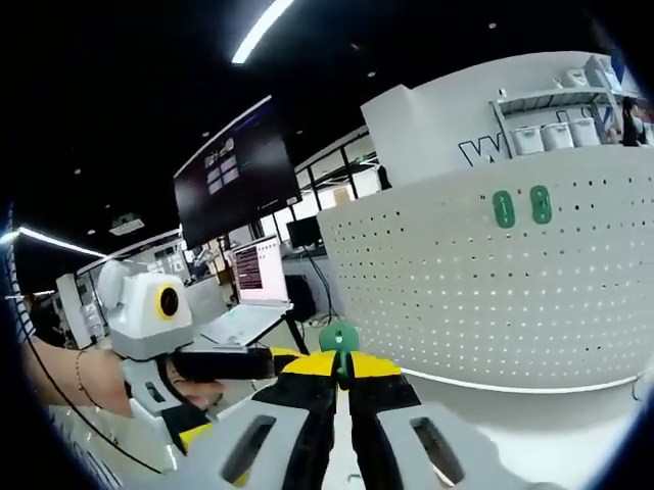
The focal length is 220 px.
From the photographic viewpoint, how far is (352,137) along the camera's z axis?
3.639 metres

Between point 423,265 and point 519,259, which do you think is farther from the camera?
point 423,265

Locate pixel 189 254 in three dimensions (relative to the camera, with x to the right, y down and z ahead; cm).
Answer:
(-365.3, 8.8, 434.2)

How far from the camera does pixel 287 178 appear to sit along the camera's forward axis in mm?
535

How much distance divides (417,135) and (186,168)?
251.8cm

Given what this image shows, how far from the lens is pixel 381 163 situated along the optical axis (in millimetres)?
2706

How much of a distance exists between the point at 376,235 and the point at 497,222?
19.5 cm

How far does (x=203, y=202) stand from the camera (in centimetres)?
66.4

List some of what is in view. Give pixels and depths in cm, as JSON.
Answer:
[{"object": "plate", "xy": [480, 286], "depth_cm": 25.0}, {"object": "dark screen", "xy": [230, 174], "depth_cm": 59.5}, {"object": "laptop", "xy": [253, 274], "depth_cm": 78.0}]

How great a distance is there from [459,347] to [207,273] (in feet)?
16.053

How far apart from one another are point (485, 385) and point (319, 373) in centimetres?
38.6

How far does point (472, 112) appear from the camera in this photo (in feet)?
5.930

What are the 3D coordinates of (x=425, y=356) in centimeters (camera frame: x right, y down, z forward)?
(16.3, 20.2, 35.4)

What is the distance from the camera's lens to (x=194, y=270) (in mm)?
3909

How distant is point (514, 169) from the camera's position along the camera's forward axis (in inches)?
6.89

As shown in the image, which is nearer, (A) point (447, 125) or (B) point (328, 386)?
(B) point (328, 386)

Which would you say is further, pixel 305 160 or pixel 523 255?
pixel 305 160

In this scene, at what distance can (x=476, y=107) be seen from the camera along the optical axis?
1.736 meters
